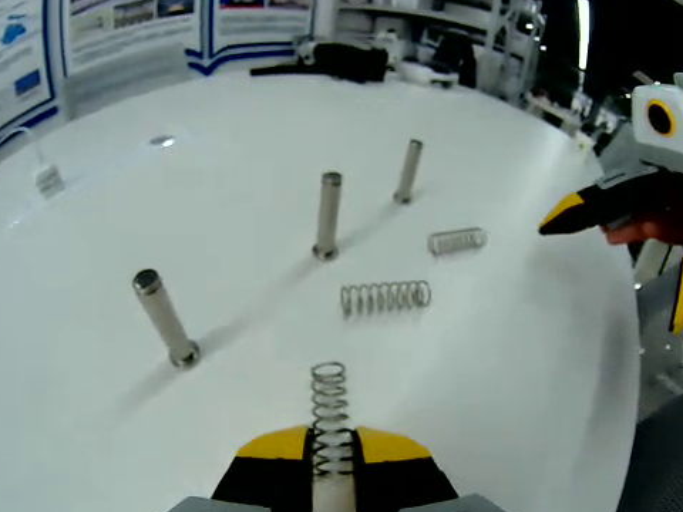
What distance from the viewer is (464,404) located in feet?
0.432

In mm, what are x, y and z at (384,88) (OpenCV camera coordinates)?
(125, -471, 750)

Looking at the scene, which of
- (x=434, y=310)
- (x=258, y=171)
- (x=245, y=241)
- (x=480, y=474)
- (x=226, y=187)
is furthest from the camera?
(x=258, y=171)

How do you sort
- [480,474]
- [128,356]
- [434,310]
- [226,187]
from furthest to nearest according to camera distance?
[226,187] > [434,310] > [128,356] > [480,474]

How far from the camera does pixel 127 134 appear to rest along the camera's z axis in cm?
38.0

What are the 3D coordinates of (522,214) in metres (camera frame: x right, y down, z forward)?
(0.205, -0.052, 0.296)

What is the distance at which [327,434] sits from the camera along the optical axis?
4.31 inches

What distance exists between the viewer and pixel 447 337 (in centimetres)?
16.2

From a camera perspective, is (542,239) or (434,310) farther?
(542,239)

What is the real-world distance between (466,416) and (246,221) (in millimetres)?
196

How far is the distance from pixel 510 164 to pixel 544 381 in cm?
39.1

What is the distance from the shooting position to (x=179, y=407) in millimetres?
113

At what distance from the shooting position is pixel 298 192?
258 mm

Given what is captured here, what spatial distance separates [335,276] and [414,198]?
134 mm

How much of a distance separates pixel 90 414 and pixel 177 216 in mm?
165

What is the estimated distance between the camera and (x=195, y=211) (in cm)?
22.6

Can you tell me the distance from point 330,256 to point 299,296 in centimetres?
4.1

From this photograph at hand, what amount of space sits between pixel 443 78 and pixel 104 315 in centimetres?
121.1

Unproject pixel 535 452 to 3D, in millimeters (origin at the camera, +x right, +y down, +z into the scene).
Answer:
(106, 100, 110)

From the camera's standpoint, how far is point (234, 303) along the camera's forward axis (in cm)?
16.3

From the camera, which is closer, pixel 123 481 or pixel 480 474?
pixel 123 481

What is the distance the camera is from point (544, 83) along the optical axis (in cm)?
369.7

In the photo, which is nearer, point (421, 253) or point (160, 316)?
point (160, 316)
